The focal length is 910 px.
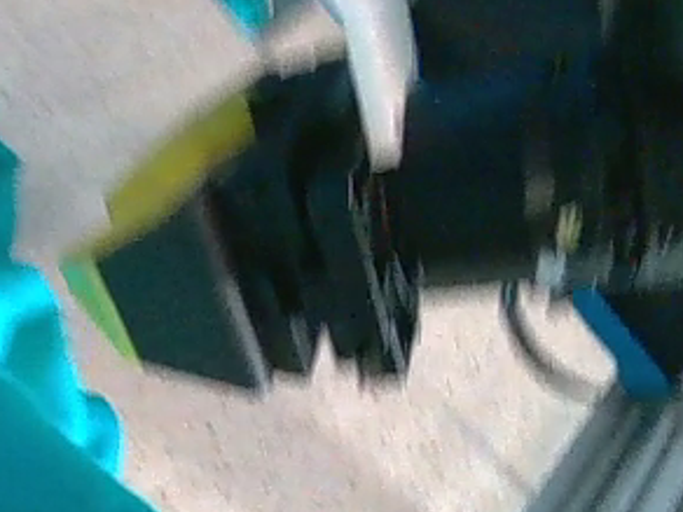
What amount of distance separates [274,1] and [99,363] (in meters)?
0.25

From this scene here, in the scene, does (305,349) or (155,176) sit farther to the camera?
(155,176)

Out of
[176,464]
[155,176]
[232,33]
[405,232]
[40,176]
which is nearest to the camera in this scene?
[405,232]

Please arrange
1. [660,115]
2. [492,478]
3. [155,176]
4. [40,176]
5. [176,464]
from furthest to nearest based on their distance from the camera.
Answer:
[492,478] → [40,176] → [176,464] → [155,176] → [660,115]

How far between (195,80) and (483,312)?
0.792 feet

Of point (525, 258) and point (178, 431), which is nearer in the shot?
point (525, 258)

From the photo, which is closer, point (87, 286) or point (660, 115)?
point (660, 115)

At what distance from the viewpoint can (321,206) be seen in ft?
0.66

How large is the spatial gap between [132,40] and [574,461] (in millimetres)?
384

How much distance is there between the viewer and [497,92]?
0.23 m

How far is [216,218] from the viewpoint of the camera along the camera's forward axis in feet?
0.71

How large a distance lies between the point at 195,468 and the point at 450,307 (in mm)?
244

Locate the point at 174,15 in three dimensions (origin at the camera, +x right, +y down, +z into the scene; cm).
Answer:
(-10.9, -15.5, 59.1)

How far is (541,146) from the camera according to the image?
21.6 cm

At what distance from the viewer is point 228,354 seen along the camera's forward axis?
9.21 inches

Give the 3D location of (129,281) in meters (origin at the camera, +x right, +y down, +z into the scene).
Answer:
(-0.054, 0.006, 0.228)

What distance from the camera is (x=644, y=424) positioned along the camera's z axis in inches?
26.92

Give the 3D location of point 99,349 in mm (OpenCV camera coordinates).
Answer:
(-114, 44, 416)

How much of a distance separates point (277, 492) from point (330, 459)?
0.04m

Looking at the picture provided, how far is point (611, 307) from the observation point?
744mm

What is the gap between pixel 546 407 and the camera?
611 millimetres

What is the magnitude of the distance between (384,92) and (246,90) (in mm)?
71

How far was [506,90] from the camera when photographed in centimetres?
22.6
